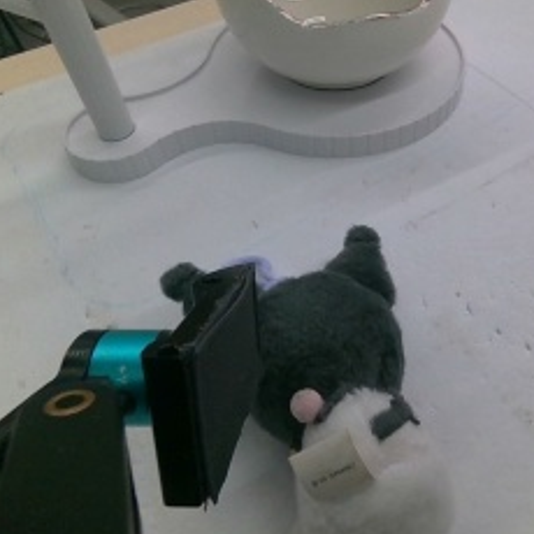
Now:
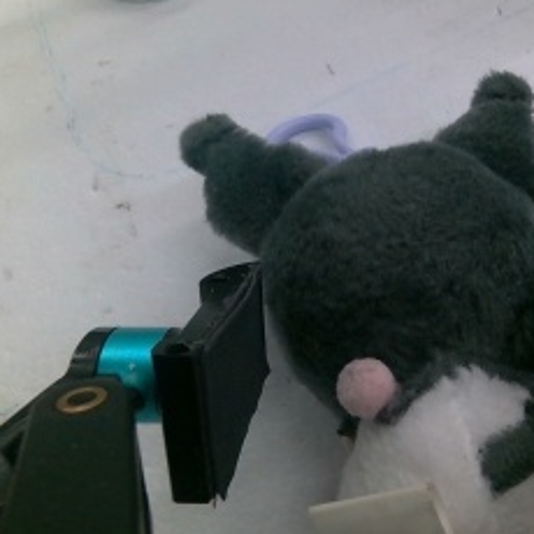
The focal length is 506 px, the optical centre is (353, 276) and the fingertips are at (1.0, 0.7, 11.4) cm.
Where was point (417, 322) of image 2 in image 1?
[330, 367]
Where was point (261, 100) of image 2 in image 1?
[207, 247]
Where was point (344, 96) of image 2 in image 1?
[266, 242]
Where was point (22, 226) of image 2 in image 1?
[30, 348]
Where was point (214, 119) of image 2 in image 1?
[184, 266]
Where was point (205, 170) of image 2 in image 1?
[182, 299]
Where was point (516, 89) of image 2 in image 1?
[369, 235]
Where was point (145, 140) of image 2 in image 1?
[124, 279]
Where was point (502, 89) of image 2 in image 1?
[361, 236]
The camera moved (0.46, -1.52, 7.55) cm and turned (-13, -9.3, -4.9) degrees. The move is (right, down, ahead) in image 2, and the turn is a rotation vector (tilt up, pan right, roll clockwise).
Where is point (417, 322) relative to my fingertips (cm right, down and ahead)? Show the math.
In image 1: (330, 367)
Lens distortion: small
With the camera's turn undone = (330, 367) rotated by (13, 9.3, 4.9) degrees = (410, 253)
Disparity in y = 253 − 322 = -69 px
Pixels from centre = 253 − 276 = -23 px
Depth = (focal length × move down − pixels from centre × move ahead) / disparity = (506 × (-1.52) − (-23) × 7.55) / (-69) = (-769.12 − (-173.65)) / (-69) = -595.47 / (-69) = 8.6 cm
Right of the camera = (x − centre x) × depth / focal length = (417 − 353) × 8.6 / 506 = 1.1 cm
Down from the camera = (y − centre y) × depth / focal length = (322 − 276) × 8.6 / 506 = 0.8 cm
Offset = (right, down, depth) − fingertips = (1.1, 0.8, 8.6) − (1.0, 0.7, 11.4) = (0.1, 0.1, -2.8) cm
If I closed now, would that point be between the fingertips? maybe
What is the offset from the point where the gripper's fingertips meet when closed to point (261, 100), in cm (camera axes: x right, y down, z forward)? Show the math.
In image 1: (207, 247)
Lens distortion: small
With the camera's turn undone = (207, 247) rotated by (13, 9.3, 4.9) degrees = (297, 122)
Disparity in x = 297 − 261 = 36 px
Pixels from centre = 297 − 353 = -56 px
Depth = (focal length × move right − pixels from centre × move ahead) / disparity = (506 × 0.46 − (-56) × 7.55) / 36 = (232.76 − (-422.8)) / 36 = 655.56 / 36 = 18.2 cm
Right of the camera = (x − centre x) × depth / focal length = (261 − 353) × 18.2 / 506 = -3.3 cm
Down from the camera = (y − centre y) × depth / focal length = (100 − 276) × 18.2 / 506 = -6.3 cm
Offset = (right, down, depth) − fingertips = (-3.3, -6.3, 18.2) − (1.0, 0.7, 11.4) = (-4.3, -7.0, 6.8) cm
If I closed now, would that point be between the fingertips? no
